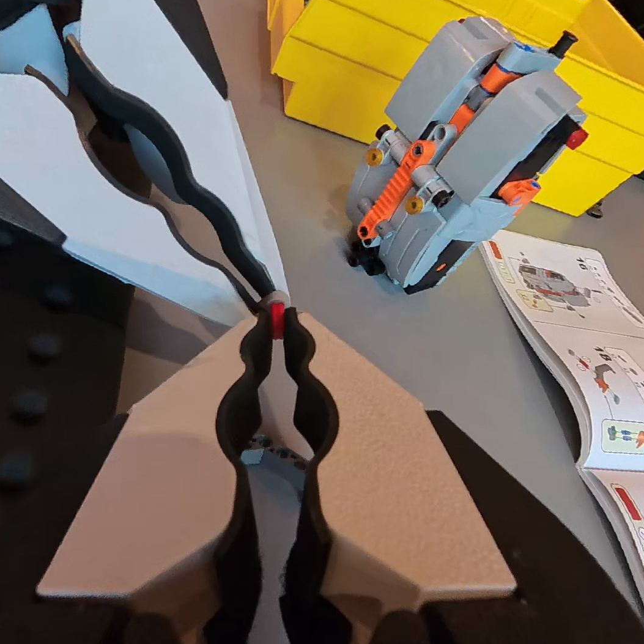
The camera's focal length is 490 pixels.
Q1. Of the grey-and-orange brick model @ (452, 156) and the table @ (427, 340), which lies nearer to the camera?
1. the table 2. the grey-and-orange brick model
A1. 2

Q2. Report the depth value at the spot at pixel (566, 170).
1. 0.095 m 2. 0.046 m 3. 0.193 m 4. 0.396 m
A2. 4

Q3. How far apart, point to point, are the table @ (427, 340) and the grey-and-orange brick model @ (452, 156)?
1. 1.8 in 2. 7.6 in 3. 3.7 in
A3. 3

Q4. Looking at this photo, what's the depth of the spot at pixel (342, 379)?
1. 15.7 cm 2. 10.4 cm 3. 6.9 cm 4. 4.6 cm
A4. 2

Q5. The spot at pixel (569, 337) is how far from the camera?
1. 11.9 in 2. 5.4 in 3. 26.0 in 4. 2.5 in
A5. 1

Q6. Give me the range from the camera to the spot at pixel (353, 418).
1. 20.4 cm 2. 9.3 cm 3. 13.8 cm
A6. 2

